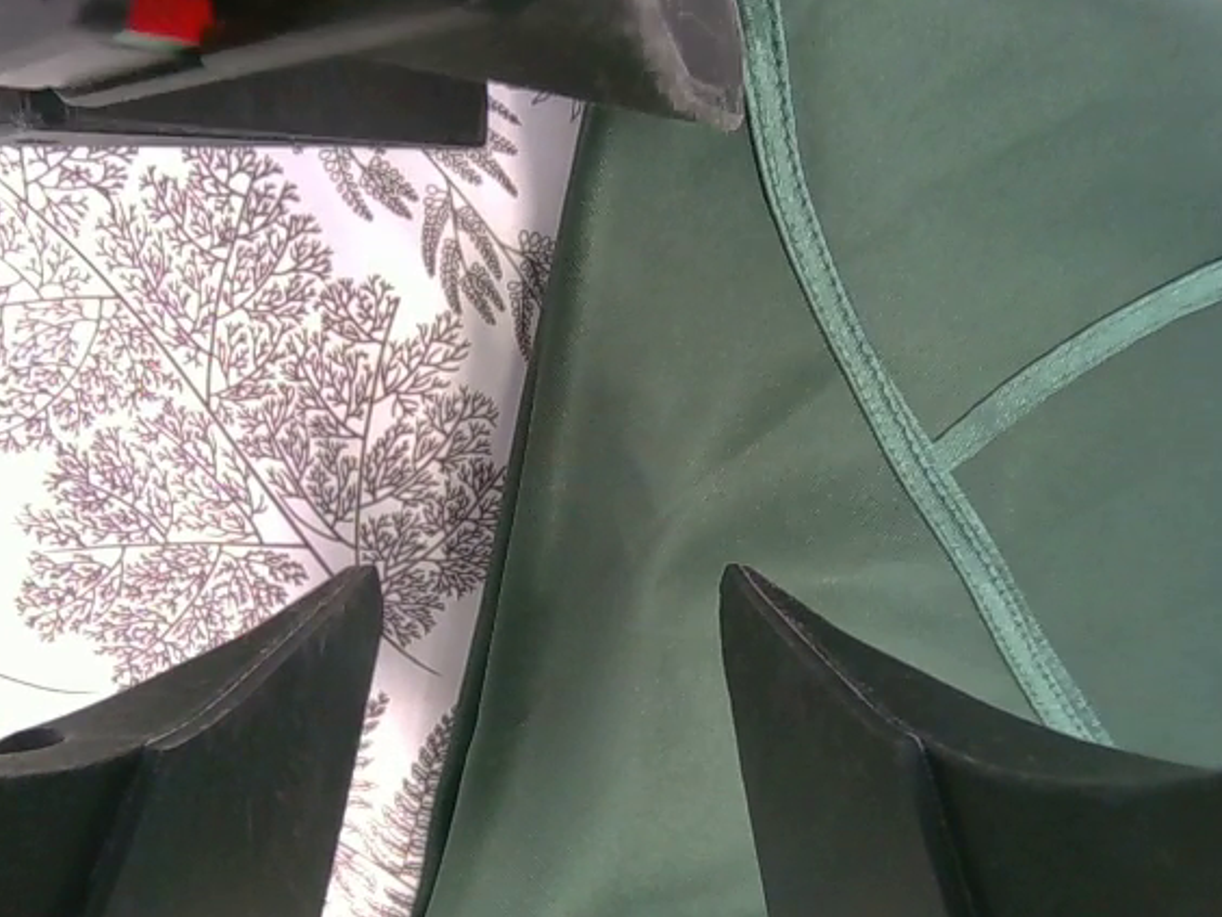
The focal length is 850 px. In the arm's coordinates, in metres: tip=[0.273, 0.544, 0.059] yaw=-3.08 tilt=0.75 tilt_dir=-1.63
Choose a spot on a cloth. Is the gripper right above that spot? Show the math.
Cloth: at (144, 363)
Where the gripper would land: (530, 544)
Error right in the picture ≈ -0.078 m
Error up in the picture ≈ 0.039 m
Picture right, in the arm's axes = (cos(yaw), sin(yaw)) = (cos(-3.08), sin(-3.08)) = (-0.998, -0.062)
Picture up, in the arm's axes = (-sin(yaw), cos(yaw)) = (0.062, -0.998)
Move = error right × picture right + error up × picture up = -0.078 × (-0.998, -0.062) + 0.039 × (0.062, -0.998) = (0.080, -0.034) m
Goal = tip + move = (0.273, 0.544) + (0.080, -0.034) = (0.353, 0.510) m
Length of the move = √(0.080² + (-0.034)²) = 0.087 m
Lined up (within 0.02 m)? 0.087 ≥ 0.02, so no
